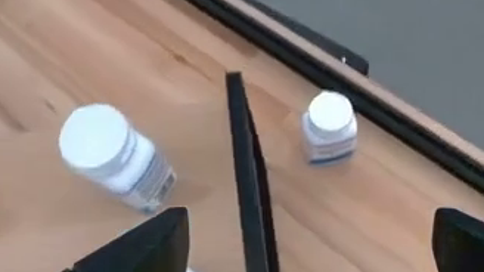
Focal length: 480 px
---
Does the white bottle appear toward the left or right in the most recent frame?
left

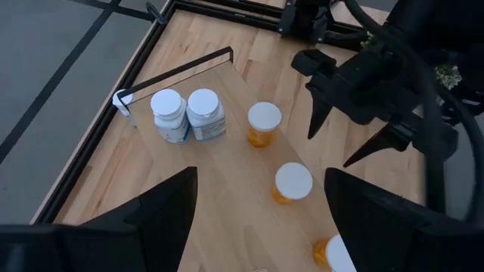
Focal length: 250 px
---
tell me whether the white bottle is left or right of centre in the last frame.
left

